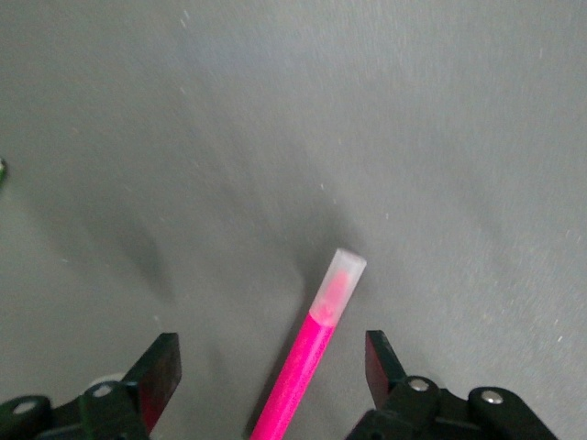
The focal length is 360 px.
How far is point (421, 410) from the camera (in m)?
0.096
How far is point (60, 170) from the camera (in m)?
0.188
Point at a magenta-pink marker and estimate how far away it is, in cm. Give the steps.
Position in the image: (315, 354)
Edge pixels: (294, 343), (322, 356)
Size in the image = √((322 - 294)² + (356 - 343)²) = 31 px
Actual size ≈ 1.6 cm
Distance from the camera = focal length · actual size / size in the image = 360 · 1.6 / 31 = 18.6 cm
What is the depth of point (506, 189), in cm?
16.2
